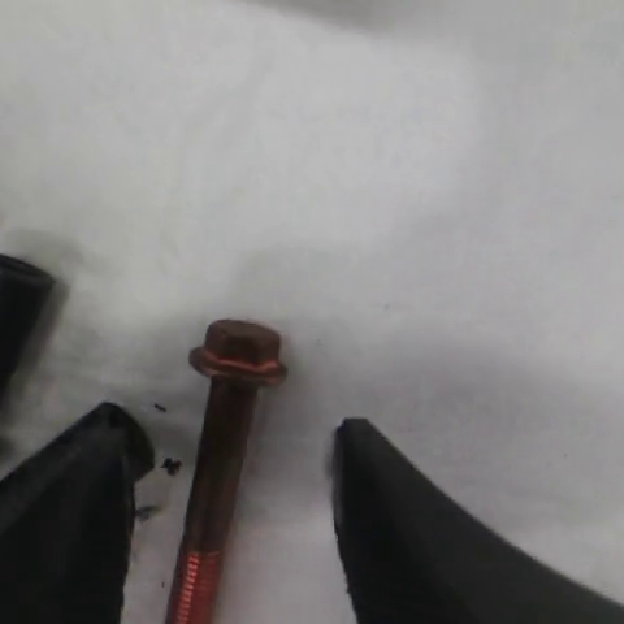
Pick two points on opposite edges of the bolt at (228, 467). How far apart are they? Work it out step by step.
Physical span ≈ 5.9 cm
Endpoints: (216, 597), (242, 322)
Apparent span = √((242 - 216)² + (597 - 322)²) = 276 px
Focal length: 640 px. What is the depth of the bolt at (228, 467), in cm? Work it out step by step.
Depth = focal length × physical span / apparent span = 640 × 5.9 / 276 = 13.7 cm
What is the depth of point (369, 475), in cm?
9.6
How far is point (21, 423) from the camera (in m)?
0.14
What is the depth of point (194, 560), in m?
0.13
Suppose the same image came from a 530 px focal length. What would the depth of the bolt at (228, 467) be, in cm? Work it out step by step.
Depth = focal length × physical span / apparent span = 530 × 5.9 / 276 = 11.3 cm
